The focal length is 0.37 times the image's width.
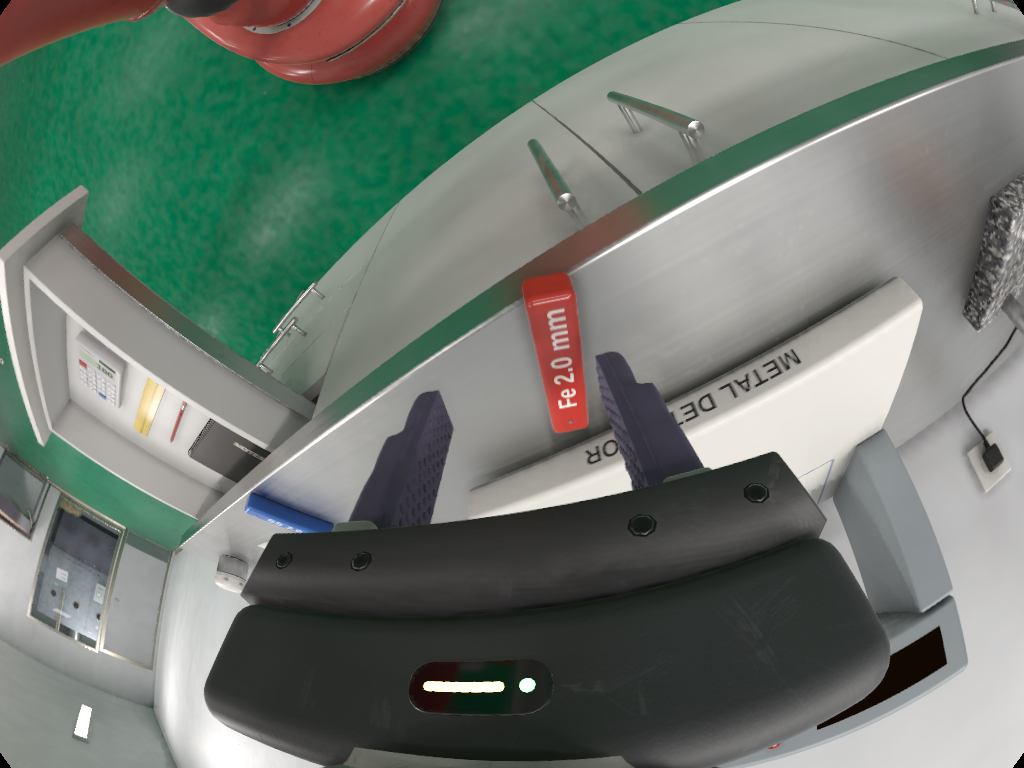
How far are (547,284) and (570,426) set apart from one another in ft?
0.305

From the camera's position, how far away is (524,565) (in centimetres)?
5.5

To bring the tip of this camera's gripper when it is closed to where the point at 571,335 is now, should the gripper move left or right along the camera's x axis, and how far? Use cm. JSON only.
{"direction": "right", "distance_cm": 2.3}

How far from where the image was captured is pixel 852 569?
1.257 ft

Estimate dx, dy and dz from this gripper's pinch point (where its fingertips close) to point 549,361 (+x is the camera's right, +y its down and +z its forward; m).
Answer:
(0.014, -0.014, 0.025)

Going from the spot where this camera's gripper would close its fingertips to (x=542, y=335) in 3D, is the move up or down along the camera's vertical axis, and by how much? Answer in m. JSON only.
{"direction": "up", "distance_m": 0.025}

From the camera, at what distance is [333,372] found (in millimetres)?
422

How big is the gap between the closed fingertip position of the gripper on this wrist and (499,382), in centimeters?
6.4

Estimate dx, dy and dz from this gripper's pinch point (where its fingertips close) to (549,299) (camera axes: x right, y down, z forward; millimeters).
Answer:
(12, -38, -1)

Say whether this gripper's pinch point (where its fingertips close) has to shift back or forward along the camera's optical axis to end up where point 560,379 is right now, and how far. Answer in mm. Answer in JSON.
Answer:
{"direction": "forward", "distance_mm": 35}

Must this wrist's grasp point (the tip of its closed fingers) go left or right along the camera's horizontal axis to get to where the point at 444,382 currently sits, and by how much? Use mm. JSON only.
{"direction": "left", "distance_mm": 42}

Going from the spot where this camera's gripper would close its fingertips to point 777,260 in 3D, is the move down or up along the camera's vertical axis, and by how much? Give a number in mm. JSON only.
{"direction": "up", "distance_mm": 69}

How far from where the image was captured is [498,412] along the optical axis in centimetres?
23.6

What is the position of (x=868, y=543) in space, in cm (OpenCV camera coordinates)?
(39.6, 17.7, 26.2)

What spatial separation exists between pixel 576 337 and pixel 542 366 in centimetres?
2.3

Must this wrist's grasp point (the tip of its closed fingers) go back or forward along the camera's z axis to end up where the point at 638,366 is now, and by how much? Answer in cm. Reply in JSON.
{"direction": "forward", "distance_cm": 6.1}

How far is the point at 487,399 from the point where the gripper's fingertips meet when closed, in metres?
0.076

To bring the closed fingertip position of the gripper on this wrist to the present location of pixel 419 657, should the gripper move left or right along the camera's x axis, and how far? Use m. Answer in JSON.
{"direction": "left", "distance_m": 0.016}

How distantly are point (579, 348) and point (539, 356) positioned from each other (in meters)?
0.019

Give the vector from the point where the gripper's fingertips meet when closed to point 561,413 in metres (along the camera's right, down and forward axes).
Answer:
(0.024, 0.012, 0.056)
